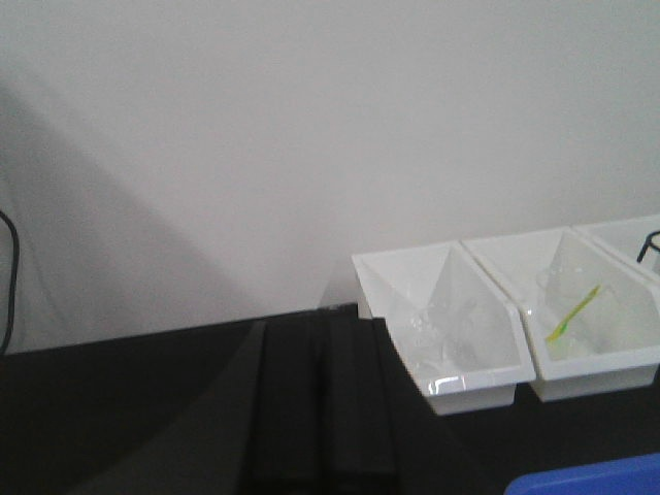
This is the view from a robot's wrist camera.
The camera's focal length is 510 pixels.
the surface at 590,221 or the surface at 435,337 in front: The surface at 435,337
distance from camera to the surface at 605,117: 75cm
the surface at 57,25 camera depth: 64cm
